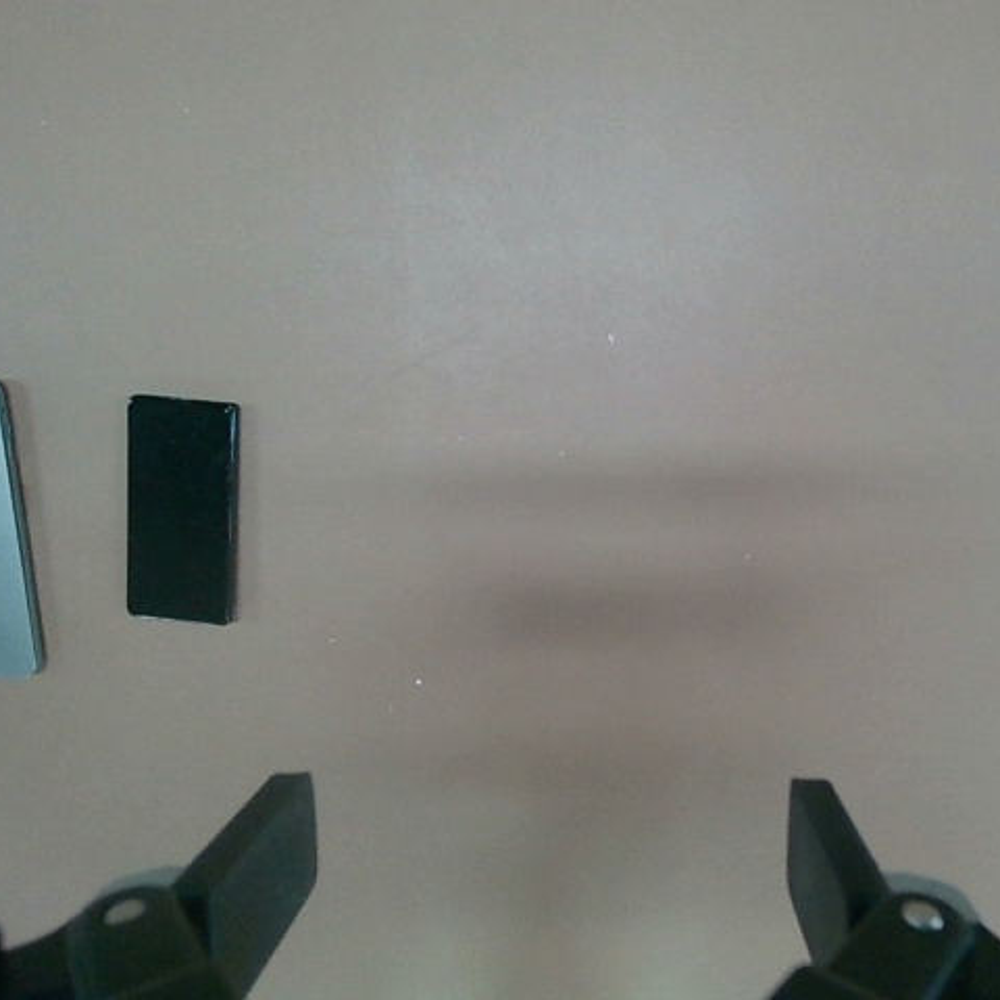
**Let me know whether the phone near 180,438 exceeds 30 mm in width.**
Yes

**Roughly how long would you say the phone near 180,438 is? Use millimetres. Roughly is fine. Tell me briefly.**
close to 156 mm

